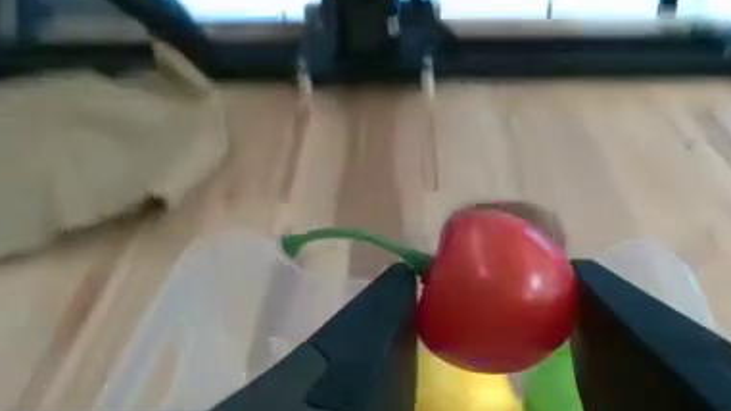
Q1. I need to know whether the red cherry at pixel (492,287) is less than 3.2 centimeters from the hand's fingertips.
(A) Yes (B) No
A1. (A) Yes

